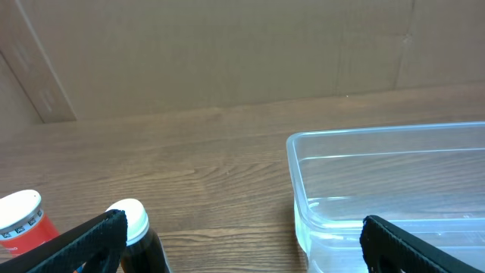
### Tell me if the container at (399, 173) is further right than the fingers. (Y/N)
Y

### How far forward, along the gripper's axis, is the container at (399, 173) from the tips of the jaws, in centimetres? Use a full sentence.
In the pointing direction, the distance still to close between the jaws and the container at (399, 173) is 17.8cm.

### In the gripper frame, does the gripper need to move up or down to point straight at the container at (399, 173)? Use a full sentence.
For pointing at the container at (399, 173), the required vertical shift in gripper coordinates is down.

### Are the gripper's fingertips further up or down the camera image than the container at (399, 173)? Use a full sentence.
In the camera image, the gripper's fingertips appear further down.

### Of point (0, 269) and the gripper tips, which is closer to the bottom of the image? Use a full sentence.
Point (0, 269) is closer to the bottom edge than the gripper tips.

